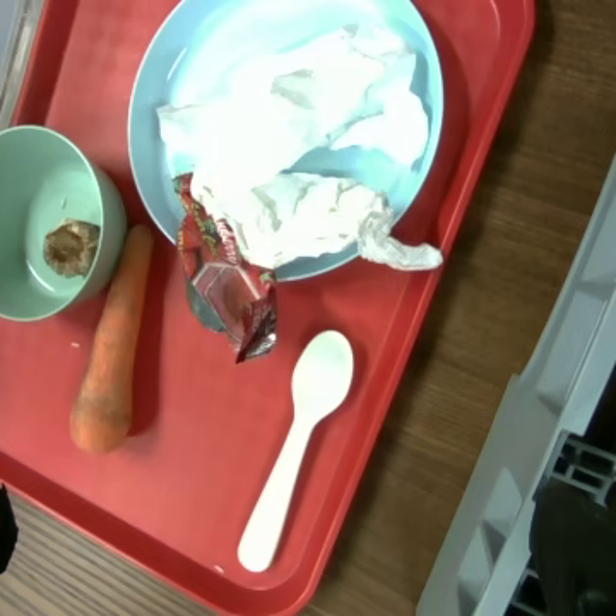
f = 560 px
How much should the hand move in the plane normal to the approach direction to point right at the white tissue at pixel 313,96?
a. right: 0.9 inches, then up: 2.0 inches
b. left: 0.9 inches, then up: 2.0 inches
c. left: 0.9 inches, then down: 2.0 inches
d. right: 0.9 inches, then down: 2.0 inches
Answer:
a
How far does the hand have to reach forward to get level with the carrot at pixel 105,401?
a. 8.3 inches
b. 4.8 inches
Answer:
a
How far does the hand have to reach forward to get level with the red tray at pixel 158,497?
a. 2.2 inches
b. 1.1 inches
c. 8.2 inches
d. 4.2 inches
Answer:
c
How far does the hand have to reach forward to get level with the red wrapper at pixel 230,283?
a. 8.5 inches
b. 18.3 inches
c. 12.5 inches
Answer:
a
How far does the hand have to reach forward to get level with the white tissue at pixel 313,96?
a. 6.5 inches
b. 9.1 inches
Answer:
b
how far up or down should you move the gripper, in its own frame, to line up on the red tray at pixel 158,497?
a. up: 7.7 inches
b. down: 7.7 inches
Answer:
b
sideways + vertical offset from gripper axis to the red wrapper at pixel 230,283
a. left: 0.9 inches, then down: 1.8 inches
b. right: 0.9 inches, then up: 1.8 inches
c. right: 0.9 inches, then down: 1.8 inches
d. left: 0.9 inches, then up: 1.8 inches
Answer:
a
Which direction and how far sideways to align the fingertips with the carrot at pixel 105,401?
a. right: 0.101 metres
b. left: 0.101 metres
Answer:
b
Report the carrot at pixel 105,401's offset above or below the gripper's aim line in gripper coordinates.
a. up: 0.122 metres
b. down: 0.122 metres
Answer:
b
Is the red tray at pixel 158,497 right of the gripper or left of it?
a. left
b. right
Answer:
a
